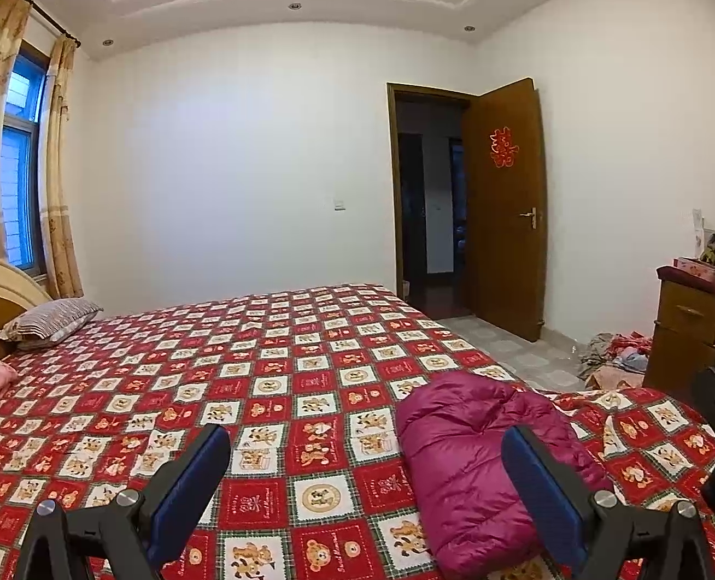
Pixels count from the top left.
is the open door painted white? No, it's brown.
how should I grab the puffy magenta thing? Pinch a thick fold gently, then lift slowly.
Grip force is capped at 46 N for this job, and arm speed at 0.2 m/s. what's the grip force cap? 46 N
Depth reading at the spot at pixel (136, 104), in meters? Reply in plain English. The spot at pixel (136, 104) sits about 1.80 metres away.
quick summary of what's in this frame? A bedroom with a red and white patterned bed, a puffy magenta item lying on it between the gripper fingers, and an open door behind.
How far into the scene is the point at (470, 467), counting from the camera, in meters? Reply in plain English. 0.31 metres from the camera.
